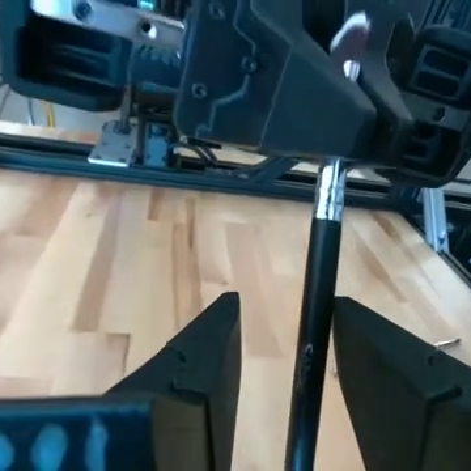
Hey, in this wrist-cam shot, is the slim makeup brush located at (312,314) down or up from the silver ferrule located at (329,196)?
down

Identify the direction, left or right, in which the silver ferrule located at (329,196) must move to be horizontally centred in the picture.
left

